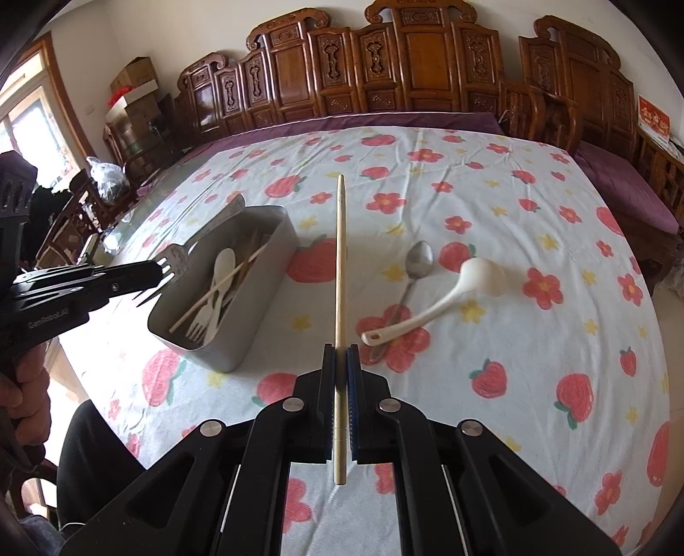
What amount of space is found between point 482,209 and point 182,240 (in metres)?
0.520

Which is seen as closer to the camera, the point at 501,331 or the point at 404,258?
the point at 501,331

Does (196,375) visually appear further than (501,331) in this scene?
Yes

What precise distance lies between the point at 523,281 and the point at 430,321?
123mm

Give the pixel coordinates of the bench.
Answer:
(623,181)

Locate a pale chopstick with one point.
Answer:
[340,256]

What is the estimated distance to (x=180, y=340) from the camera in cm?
28.3

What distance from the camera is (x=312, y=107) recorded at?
1.147 m

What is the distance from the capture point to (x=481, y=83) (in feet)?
2.534

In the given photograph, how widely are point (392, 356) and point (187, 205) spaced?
0.587 metres

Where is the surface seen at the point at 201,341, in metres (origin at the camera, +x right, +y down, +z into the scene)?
(-0.164, 0.063, 0.275)

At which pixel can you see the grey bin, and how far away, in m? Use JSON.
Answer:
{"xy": [261, 274], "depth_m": 0.270}

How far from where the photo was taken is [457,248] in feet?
0.942

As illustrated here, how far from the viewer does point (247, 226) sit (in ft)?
1.203

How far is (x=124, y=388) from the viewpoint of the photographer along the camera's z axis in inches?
9.97

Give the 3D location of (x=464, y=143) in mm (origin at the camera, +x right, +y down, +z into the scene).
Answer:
(270, -315, 463)

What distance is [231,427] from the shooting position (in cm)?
7.0

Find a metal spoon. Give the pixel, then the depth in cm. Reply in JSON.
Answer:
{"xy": [416, 261], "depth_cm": 27.4}

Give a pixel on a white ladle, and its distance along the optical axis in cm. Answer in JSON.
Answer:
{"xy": [449, 294], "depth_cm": 24.2}

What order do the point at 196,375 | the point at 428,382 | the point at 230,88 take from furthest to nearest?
the point at 230,88 → the point at 196,375 → the point at 428,382

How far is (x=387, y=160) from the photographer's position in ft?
1.493

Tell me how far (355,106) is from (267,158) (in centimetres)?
79.4
